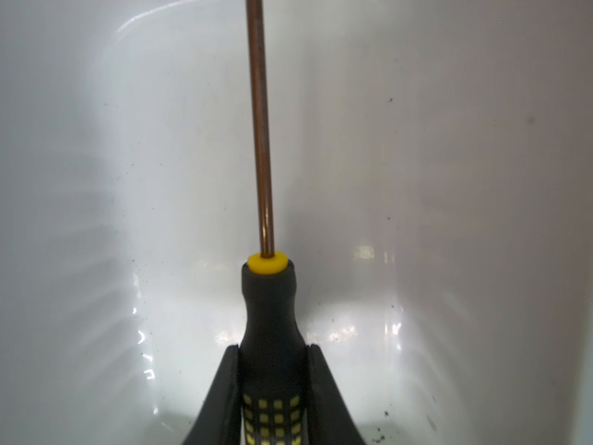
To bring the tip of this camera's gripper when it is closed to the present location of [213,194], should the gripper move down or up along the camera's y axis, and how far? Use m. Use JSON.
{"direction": "up", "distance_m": 0.060}

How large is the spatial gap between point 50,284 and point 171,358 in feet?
0.22

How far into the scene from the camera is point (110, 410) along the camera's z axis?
11.3 cm

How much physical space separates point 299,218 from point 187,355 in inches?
3.56

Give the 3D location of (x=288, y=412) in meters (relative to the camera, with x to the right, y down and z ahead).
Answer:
(-0.003, 0.058, 0.083)

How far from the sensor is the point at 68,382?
3.80 inches

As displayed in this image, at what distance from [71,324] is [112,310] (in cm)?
1.7

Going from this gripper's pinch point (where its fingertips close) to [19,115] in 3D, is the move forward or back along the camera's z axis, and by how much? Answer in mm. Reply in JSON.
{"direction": "back", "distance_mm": 17}

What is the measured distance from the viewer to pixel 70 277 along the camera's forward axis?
0.10 meters

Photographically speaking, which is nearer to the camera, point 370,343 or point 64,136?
point 64,136

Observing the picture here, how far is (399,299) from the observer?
0.388 ft

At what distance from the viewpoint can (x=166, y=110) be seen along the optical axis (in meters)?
0.10

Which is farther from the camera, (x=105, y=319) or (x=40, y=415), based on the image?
(x=105, y=319)

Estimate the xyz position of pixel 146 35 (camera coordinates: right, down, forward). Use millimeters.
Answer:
(-62, -72, 98)

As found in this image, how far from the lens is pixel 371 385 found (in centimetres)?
13.1

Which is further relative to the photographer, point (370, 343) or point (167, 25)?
point (370, 343)

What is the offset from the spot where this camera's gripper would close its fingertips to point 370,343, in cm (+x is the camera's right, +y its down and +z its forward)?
(4.3, 0.7, 3.1)

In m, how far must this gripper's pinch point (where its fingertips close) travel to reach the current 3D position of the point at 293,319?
0.02

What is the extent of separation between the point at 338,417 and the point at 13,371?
0.351 ft

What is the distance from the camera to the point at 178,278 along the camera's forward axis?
120 mm

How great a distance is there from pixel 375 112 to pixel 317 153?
1.08 inches

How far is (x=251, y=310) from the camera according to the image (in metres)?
0.09

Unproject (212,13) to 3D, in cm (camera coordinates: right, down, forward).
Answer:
(-3.4, -7.8, 9.5)

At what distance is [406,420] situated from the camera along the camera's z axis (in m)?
0.13

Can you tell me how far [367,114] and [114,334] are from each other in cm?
14.8
